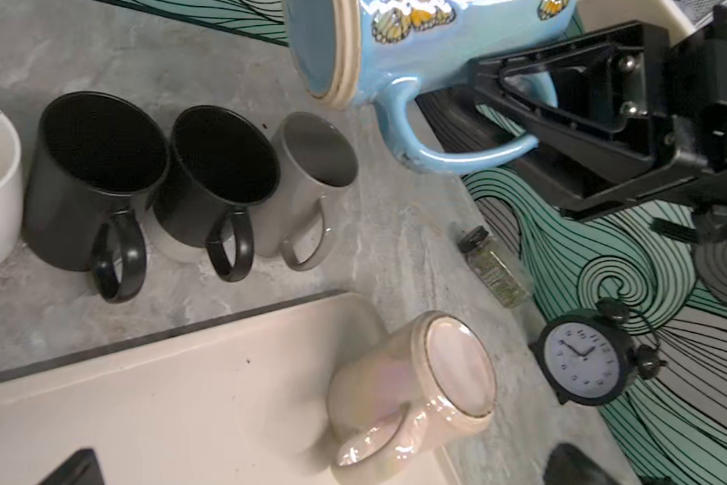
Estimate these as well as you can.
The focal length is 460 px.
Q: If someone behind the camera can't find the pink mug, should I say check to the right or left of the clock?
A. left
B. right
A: A
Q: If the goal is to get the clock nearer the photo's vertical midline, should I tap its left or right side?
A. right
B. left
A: A
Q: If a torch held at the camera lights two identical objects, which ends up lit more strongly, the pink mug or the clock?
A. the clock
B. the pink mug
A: B
